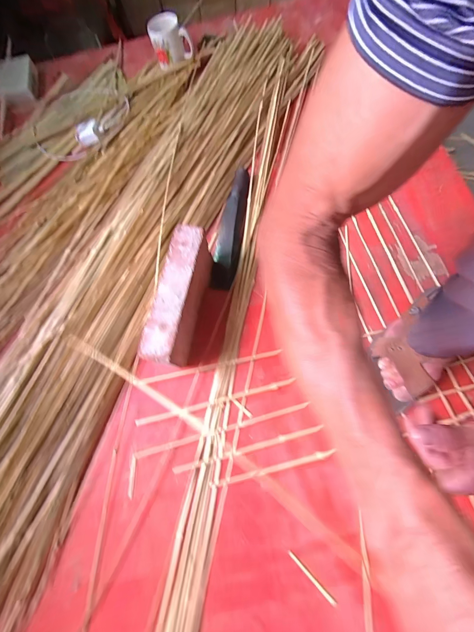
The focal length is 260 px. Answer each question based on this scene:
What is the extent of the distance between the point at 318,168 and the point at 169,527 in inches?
19.40

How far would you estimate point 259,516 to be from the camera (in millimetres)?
397

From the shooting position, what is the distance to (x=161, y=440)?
0.44m

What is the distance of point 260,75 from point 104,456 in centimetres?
90.8

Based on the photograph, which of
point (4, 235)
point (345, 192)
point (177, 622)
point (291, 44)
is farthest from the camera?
point (291, 44)

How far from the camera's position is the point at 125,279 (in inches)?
19.63

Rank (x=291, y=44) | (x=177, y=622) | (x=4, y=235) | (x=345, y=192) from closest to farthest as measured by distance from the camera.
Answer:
(x=345, y=192) → (x=177, y=622) → (x=4, y=235) → (x=291, y=44)

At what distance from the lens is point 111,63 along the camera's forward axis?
0.76 metres

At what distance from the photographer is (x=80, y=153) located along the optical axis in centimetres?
65.6

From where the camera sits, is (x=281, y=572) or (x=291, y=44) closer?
(x=281, y=572)

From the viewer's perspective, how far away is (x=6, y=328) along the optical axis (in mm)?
510

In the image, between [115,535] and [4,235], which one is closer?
[115,535]

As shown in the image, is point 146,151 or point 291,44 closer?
point 146,151

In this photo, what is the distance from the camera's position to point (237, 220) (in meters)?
0.56

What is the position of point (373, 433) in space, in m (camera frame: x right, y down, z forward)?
(0.080, 0.068, 0.154)

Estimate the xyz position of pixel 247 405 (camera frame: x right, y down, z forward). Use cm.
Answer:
(1.8, 15.3, 45.3)

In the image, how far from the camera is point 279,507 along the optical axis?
1.308ft

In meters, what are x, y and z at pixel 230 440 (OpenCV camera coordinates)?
(-0.011, 0.204, 0.431)

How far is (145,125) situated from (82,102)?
0.756ft

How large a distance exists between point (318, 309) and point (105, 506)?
455 mm

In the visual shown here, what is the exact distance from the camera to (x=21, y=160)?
26.05 inches

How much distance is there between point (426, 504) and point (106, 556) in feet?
1.51

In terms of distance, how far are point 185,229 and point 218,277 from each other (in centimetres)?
14.3
